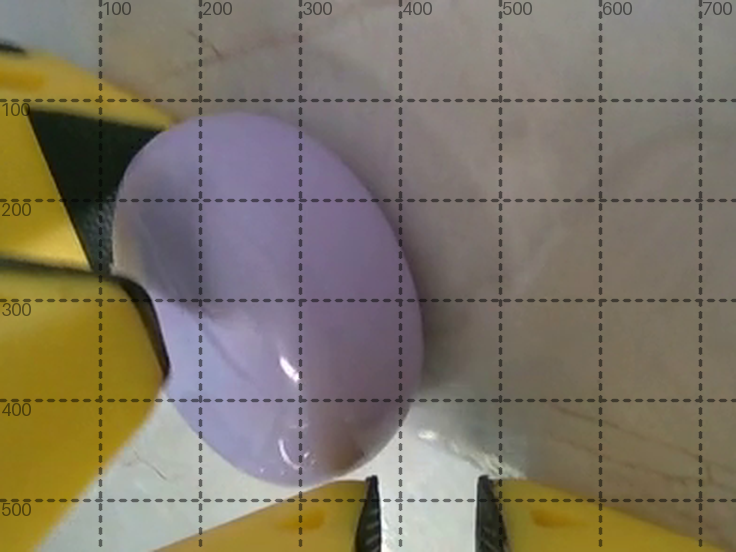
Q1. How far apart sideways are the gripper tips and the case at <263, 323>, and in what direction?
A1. Left: 18 mm

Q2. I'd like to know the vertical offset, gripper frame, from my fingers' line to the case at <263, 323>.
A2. Up: 28 mm

